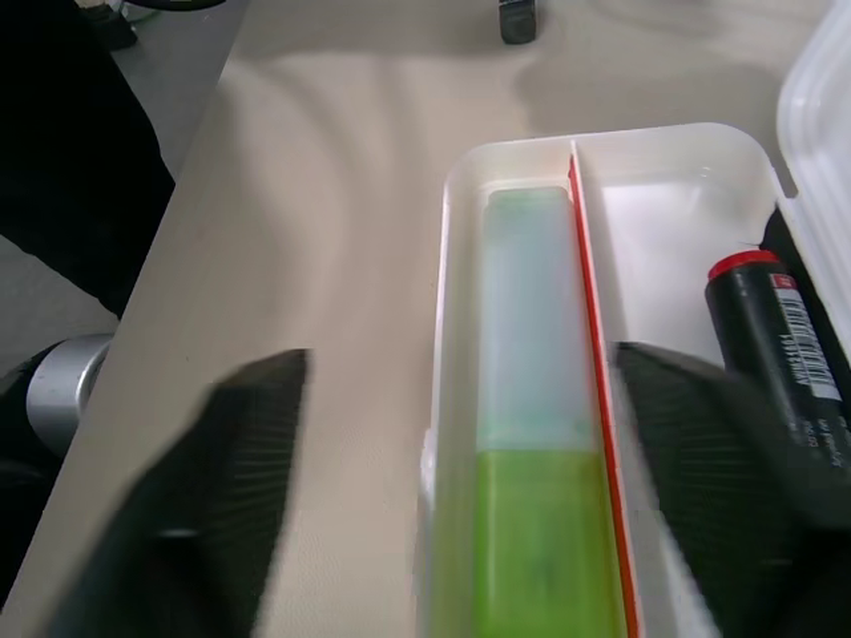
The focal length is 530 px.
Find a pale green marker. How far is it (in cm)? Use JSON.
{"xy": [545, 574], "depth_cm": 9.8}
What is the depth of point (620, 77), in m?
0.19
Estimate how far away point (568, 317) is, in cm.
13.0
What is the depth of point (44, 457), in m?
0.27
